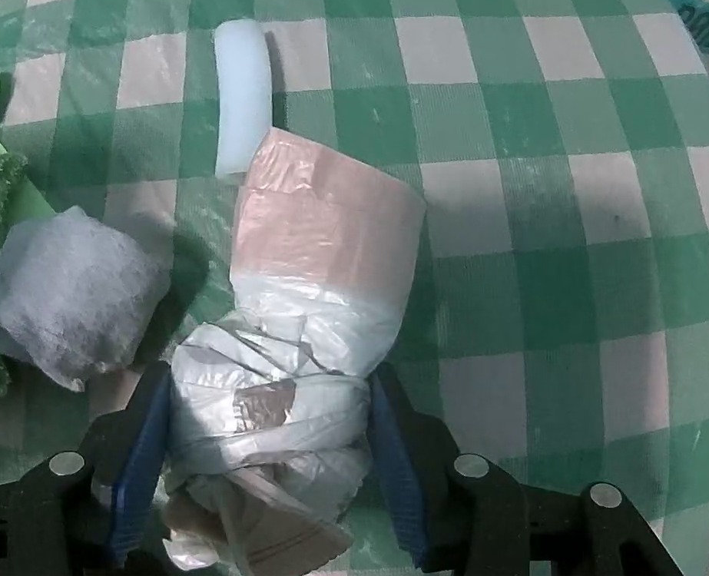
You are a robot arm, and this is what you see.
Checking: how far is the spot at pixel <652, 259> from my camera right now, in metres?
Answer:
0.155 metres
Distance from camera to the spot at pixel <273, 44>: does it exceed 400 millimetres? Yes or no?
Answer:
No
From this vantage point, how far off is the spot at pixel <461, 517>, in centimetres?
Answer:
7.2 centimetres
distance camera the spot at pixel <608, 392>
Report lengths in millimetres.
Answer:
148 millimetres
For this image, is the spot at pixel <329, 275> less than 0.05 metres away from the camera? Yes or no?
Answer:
No
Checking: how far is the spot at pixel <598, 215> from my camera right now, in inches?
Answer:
6.3 inches
